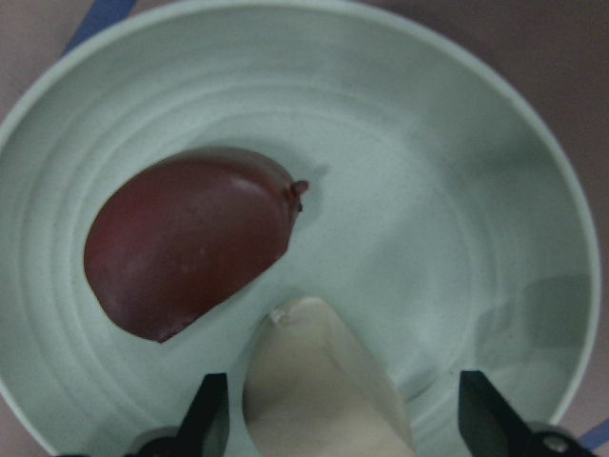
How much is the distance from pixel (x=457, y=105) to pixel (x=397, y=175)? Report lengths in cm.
~2.9 centimeters
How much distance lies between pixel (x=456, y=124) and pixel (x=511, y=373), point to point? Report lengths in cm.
~9.1 centimeters
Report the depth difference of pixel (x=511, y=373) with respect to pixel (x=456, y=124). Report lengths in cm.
~2.8 centimeters
